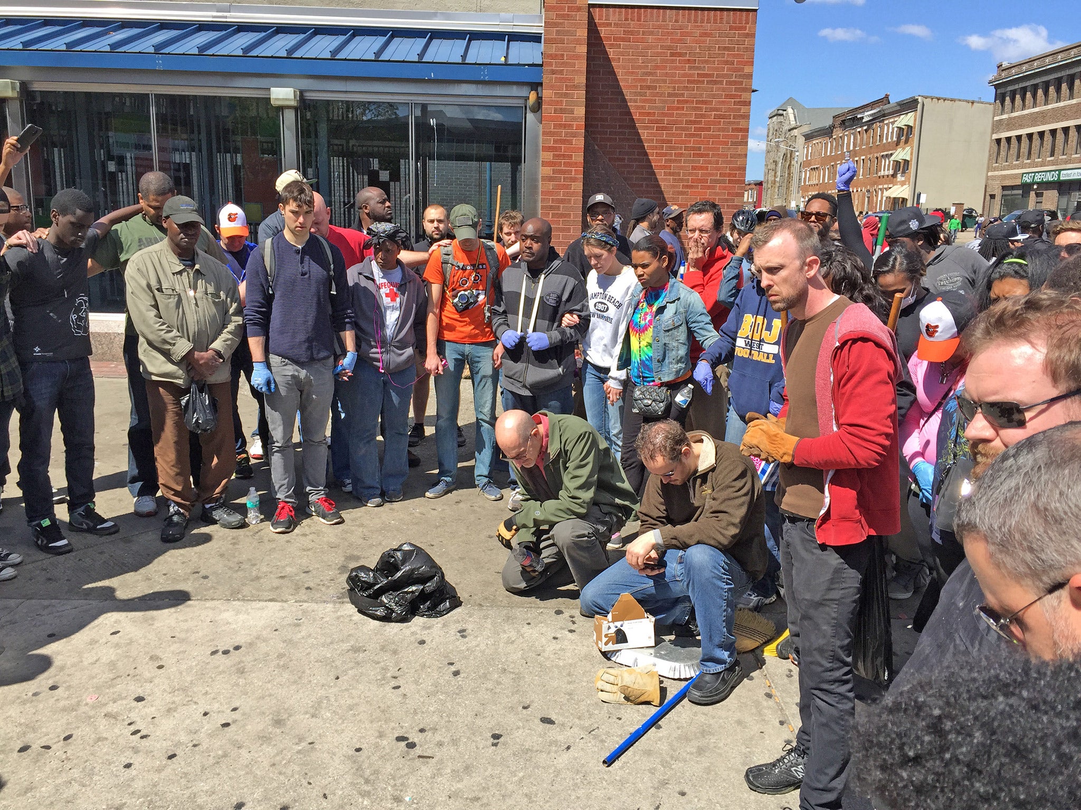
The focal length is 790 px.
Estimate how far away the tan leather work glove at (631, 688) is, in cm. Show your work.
Edge pixels: (595, 685), (659, 685)
True span ≈ 29.8 cm
Span in the image = 659 − 595 = 64 px
Distance from the camera = focal length × true span ÷ span in the image = 790 × 29.8 ÷ 64 = 367.8 cm
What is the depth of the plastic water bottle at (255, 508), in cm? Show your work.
Edge pixels: (250, 487), (258, 523)
True span ≈ 26.9 cm
Span in the image = √((258 − 250)² + (523 − 487)²) = 37 px
Distance from the camera = focal length × true span ÷ span in the image = 790 × 26.9 ÷ 37 = 574.4 cm
